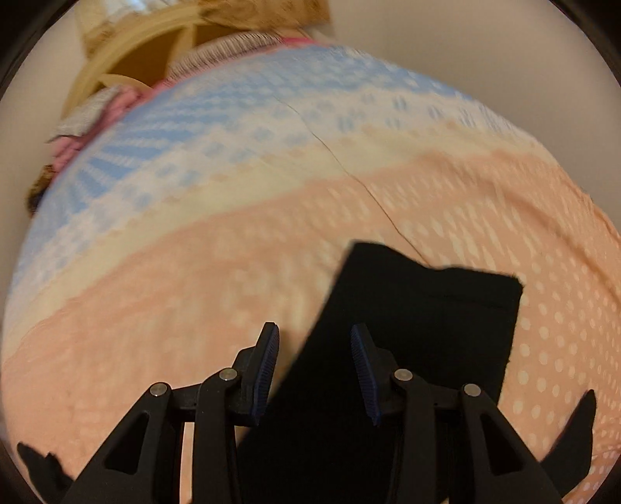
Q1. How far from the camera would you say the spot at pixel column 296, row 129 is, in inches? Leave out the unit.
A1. 11.1

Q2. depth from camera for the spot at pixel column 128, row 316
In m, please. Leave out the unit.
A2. 0.178

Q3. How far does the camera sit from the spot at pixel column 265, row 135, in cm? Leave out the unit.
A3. 28.5

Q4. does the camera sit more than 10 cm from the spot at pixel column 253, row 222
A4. yes

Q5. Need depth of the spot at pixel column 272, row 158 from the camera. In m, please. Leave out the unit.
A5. 0.254

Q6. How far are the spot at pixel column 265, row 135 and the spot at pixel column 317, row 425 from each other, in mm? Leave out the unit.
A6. 325

